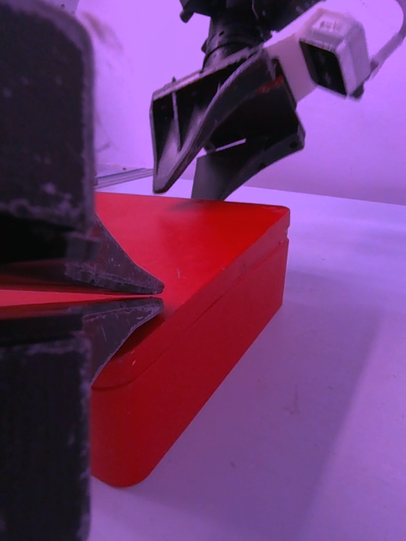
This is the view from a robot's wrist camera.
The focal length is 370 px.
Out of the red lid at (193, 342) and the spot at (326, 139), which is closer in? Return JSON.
{"value": "red lid at (193, 342)"}
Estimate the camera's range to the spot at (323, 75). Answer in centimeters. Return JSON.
{"value_cm": 28.8}
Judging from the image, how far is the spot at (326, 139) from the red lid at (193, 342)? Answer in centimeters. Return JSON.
{"value_cm": 64.4}
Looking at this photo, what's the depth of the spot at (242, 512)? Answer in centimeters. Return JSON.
{"value_cm": 13.4}
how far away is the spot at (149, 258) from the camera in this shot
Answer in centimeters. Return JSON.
{"value_cm": 19.8}
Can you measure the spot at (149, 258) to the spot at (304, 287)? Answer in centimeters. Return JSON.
{"value_cm": 16.7}
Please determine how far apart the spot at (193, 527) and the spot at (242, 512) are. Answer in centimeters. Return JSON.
{"value_cm": 2.0}
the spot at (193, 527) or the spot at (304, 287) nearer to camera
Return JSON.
{"value": "spot at (193, 527)"}
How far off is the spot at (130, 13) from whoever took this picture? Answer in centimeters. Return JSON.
{"value_cm": 82.8}
